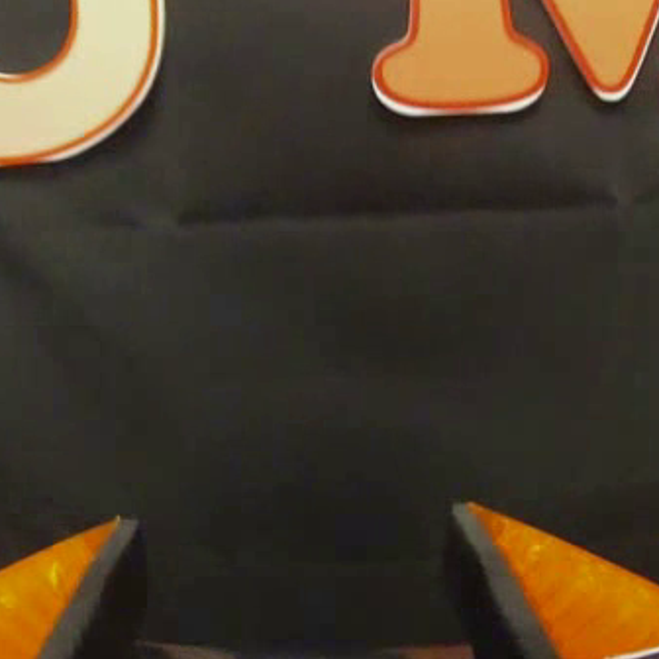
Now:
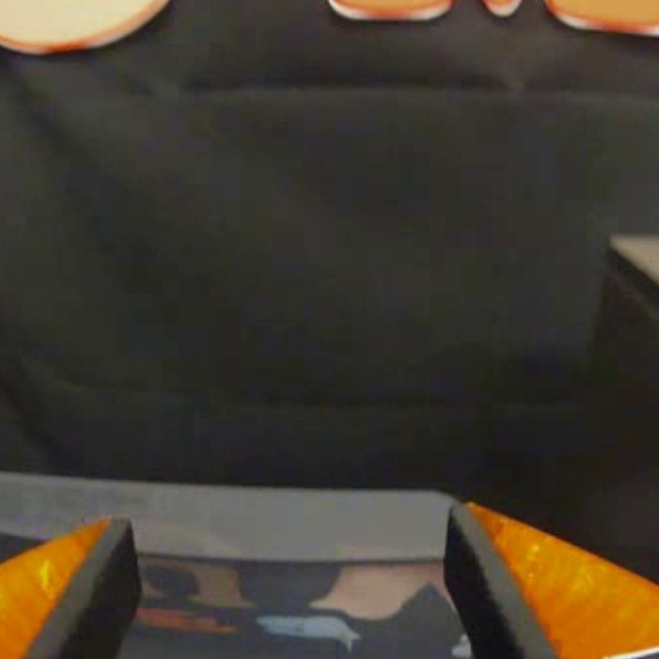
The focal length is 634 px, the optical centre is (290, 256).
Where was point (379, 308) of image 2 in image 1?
[447, 475]
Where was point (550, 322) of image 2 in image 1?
[646, 472]
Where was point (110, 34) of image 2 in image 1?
[78, 141]
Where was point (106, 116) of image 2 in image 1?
[83, 252]
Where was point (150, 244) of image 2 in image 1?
[157, 408]
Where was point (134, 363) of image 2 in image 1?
[153, 529]
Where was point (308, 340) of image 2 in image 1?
[361, 510]
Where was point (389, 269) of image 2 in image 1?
[461, 433]
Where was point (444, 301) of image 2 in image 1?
[526, 462]
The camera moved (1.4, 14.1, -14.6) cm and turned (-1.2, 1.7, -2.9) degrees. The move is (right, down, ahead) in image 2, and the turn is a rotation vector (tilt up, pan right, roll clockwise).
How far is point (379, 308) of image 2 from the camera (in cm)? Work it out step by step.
In image 1: (447, 475)
Lens distortion: too large to triangulate
Estimated depth ~ 63.0 cm
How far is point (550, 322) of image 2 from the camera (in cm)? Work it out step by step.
In image 1: (646, 472)
Lens distortion: too large to triangulate
Estimated depth ~ 61.1 cm
